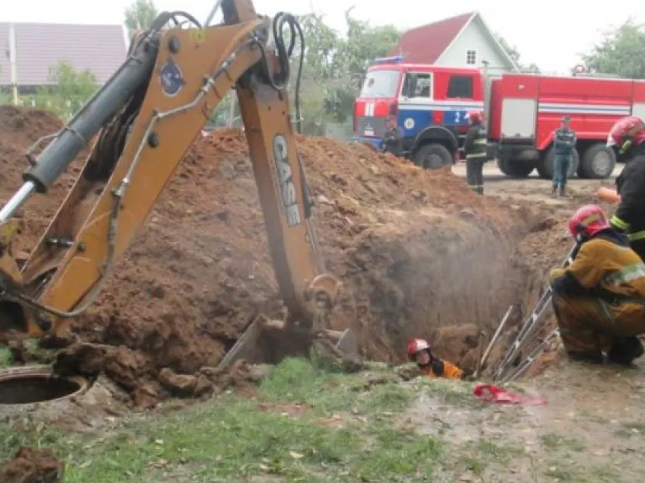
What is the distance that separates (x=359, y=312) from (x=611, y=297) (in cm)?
327

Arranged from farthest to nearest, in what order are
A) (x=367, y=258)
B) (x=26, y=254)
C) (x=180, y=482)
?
1. (x=367, y=258)
2. (x=26, y=254)
3. (x=180, y=482)

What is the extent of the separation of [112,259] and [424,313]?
619 centimetres

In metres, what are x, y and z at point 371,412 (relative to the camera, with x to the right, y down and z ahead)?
(0.32, 1.10, 5.59)

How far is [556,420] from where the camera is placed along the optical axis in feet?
18.9

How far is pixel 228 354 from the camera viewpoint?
6.92m

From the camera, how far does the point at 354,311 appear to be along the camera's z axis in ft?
30.8

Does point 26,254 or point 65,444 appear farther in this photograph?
point 26,254

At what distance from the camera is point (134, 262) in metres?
7.86

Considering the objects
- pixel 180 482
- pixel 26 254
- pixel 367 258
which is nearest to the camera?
pixel 180 482

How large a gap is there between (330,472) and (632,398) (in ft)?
9.23

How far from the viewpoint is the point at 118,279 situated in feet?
24.4

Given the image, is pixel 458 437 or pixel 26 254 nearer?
pixel 458 437

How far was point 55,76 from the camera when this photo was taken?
26.7 m

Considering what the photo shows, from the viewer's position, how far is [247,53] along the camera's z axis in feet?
17.9

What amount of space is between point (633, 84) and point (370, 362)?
1781 cm

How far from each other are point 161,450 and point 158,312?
238 cm

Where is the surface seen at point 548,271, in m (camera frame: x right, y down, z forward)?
(2.71, 0.36, 10.48)

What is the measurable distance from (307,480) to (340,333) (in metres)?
2.47

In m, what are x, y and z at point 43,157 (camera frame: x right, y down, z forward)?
(-1.46, -0.44, 4.55)

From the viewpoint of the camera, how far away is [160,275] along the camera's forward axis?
773cm

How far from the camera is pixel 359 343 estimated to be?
9.15 meters

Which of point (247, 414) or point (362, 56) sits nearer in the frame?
point (247, 414)
